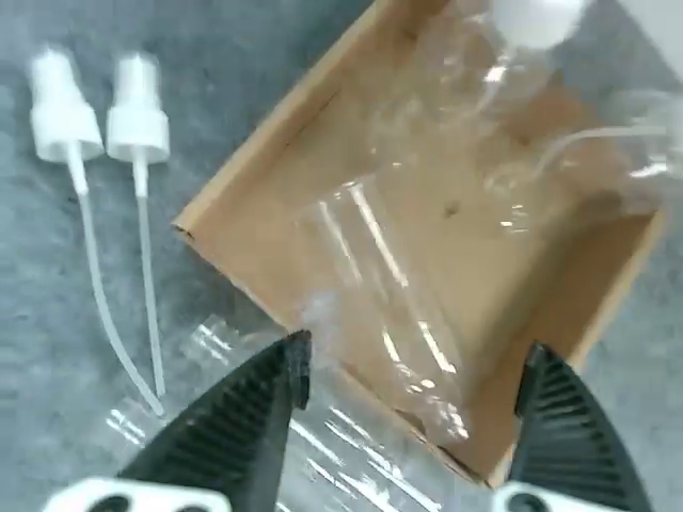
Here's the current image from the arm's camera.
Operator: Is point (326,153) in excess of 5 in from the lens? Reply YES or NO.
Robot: YES.
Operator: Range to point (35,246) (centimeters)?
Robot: 19.0 cm or so.
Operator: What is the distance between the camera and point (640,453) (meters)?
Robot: 0.242 m.
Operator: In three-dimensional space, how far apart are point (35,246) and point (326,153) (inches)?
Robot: Roughly 4.9 in.
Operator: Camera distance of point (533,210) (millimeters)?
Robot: 241 mm from the camera.
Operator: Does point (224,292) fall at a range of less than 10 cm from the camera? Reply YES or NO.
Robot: NO.
